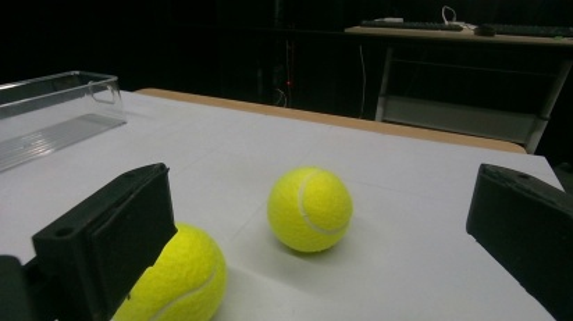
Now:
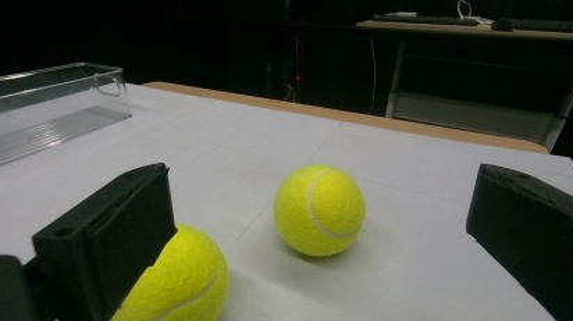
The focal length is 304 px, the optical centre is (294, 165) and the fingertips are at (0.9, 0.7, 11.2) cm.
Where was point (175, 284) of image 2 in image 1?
[179, 277]
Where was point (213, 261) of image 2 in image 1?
[212, 256]
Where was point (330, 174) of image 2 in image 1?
[319, 175]
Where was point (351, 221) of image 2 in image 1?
[339, 218]
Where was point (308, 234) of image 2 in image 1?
[299, 230]
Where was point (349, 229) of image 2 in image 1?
[337, 226]
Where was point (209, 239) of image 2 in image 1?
[208, 236]
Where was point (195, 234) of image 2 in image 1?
[195, 231]
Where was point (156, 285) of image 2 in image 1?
[162, 277]
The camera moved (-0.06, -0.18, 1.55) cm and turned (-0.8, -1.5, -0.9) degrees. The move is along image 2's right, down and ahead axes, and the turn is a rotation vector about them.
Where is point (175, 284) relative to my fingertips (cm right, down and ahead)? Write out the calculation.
In image 1: (179, 277)
Lens distortion: small
Without the rotation = (179, 277) rotated by (0.8, 1.5, 0.9) degrees = (187, 269)
Shift in y = 269 − 284 = -15 px
Pixels from centre = 269 − 165 = 104 px
Depth = (focal length × move down − pixels from centre × move ahead) ÷ shift = (304 × (-0.18) − 104 × 1.55) ÷ (-15) = (-54.72 − 161.2) ÷ (-15) = -215.92 ÷ (-15) = 14.4 cm
Right of the camera = (x − centre x) × depth ÷ focal length = (175 − 294) × 14.4 ÷ 304 = -5.6 cm
Down from the camera = (y − centre y) × depth ÷ focal length = (284 − 165) × 14.4 ÷ 304 = 5.6 cm
From the fingertips = (right, down, depth) − fingertips = (-5.6, 5.6, 14.4) − (0.9, 0.7, 11.2) = (-6.5, 4.9, 3.2) cm
Between the fingers? no
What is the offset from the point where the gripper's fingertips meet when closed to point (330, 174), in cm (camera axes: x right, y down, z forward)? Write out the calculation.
In image 1: (319, 175)
Lens distortion: small
Without the rotation = (319, 175) rotated by (0.8, 1.5, 0.9) degrees = (327, 171)
Shift in x = 327 − 330 = -3 px, too small to triangulate
Depth ≈ 20.6 cm
Right of the camera = (x − centre x) × depth ÷ focal length = (330 − 294) × 20.6 ÷ 304 = 2.4 cm
Down from the camera = (y − centre y) × depth ÷ focal length = (174 − 165) × 20.6 ÷ 304 = 0.6 cm
From the fingertips = (right, down, depth) − fingertips = (2.4, 0.6, 20.6) − (0.9, 0.7, 11.2) = (1.5, -0.1, 9.4) cm
Between the fingers? no
